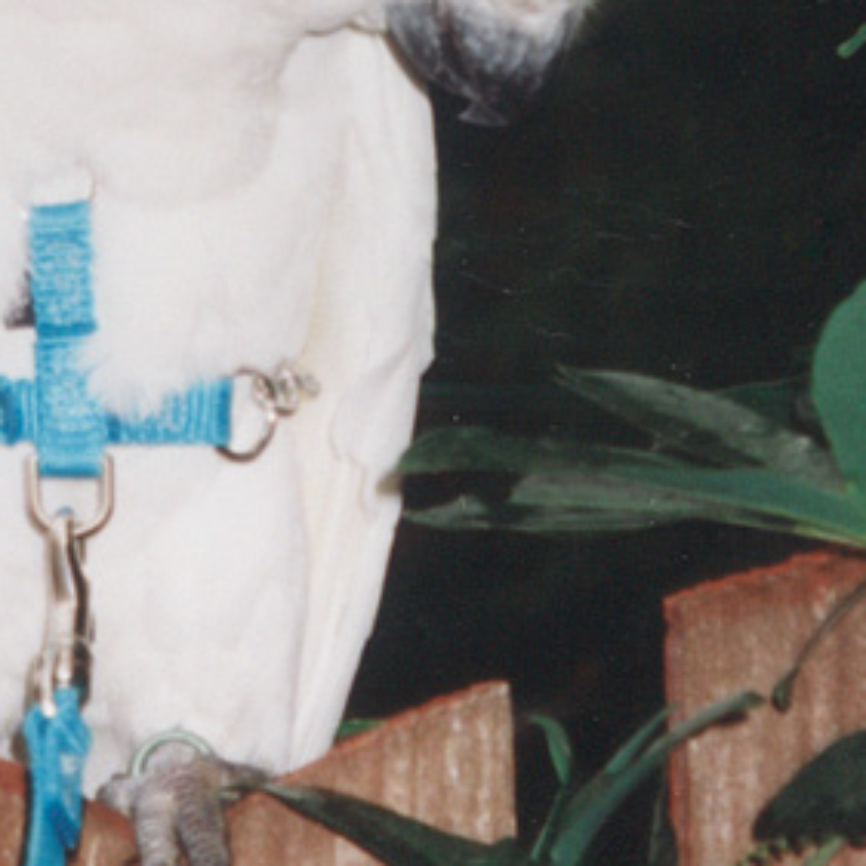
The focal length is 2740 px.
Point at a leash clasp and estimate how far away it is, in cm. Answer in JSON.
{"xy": [66, 590], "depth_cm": 51.9}
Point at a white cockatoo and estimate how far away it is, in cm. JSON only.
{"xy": [198, 130], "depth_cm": 57.7}
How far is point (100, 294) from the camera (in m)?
0.582
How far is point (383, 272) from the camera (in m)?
0.645
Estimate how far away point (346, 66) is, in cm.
63.1
